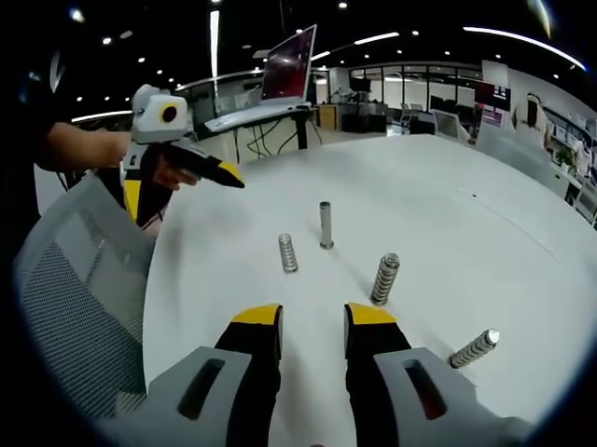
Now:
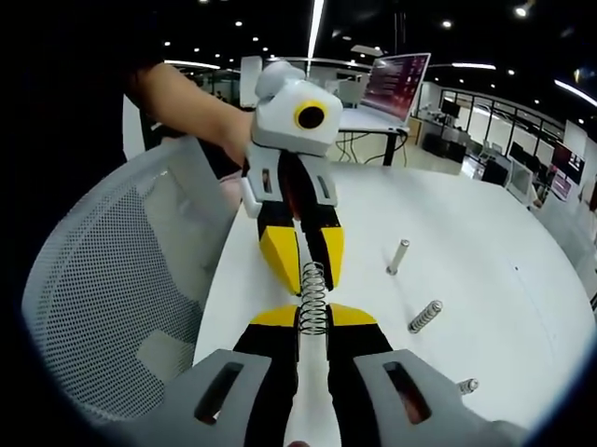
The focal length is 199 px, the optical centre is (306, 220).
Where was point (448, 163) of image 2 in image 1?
[371, 135]
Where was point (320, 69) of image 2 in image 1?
[227, 85]
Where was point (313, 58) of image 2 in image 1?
[218, 76]
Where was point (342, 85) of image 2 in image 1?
[252, 95]
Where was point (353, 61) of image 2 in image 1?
[257, 69]
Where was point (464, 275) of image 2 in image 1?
[415, 220]
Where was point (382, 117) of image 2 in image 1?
[283, 103]
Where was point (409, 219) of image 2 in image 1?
[334, 188]
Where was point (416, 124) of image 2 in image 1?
[331, 110]
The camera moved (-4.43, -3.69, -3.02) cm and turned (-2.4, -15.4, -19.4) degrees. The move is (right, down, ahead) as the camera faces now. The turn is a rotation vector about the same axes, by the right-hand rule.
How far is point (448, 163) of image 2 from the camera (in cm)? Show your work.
Match in image 1: (371, 135)
Lens distortion: too large to triangulate
Depth ≈ 366.6 cm
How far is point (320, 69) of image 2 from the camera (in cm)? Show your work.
Match in image 1: (227, 85)
Lens distortion: too large to triangulate
Depth ≈ 456.9 cm
